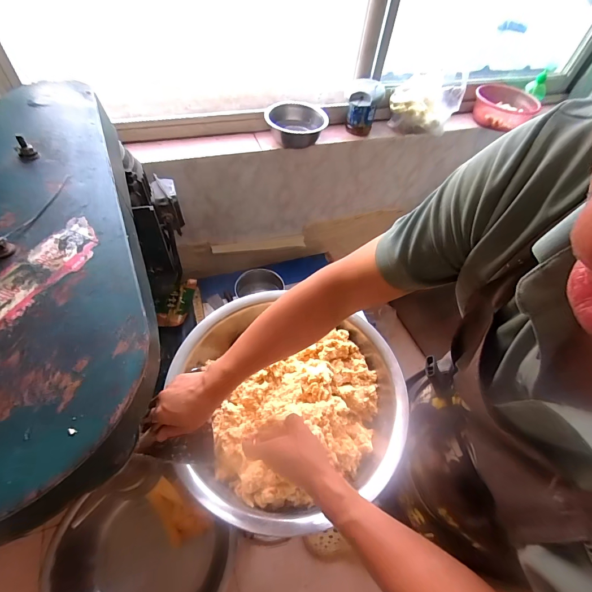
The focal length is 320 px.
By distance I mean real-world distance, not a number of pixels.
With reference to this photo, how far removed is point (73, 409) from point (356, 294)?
31.6 cm

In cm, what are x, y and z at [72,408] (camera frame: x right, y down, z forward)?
(-19.4, 9.7, 28.0)

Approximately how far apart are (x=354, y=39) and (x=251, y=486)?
1285 millimetres

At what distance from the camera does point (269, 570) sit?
3.426 ft

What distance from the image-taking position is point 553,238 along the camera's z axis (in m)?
0.20

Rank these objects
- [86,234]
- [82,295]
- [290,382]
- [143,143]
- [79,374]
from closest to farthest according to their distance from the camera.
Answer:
[79,374] → [82,295] → [86,234] → [290,382] → [143,143]

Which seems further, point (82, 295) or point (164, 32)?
point (164, 32)

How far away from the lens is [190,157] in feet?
2.85

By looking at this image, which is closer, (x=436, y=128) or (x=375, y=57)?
(x=375, y=57)

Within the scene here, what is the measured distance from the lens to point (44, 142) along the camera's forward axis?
19.26 inches

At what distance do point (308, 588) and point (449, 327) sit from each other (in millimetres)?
979

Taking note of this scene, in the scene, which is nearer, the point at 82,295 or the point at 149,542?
the point at 82,295

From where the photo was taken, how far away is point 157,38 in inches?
27.83

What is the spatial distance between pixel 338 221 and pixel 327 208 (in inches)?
2.65

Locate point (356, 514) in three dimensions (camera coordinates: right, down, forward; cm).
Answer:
(6.9, 25.0, 37.0)

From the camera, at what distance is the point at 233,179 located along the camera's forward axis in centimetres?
96.4

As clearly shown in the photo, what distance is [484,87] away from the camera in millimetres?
1183

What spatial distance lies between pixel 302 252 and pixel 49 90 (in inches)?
31.90

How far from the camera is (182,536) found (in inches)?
43.34

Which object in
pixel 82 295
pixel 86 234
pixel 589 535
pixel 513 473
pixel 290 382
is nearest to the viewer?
pixel 589 535

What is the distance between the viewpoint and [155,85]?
0.89 m

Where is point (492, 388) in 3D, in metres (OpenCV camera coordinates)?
(0.173, 0.082, 0.285)

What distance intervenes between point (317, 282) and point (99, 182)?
0.34 metres
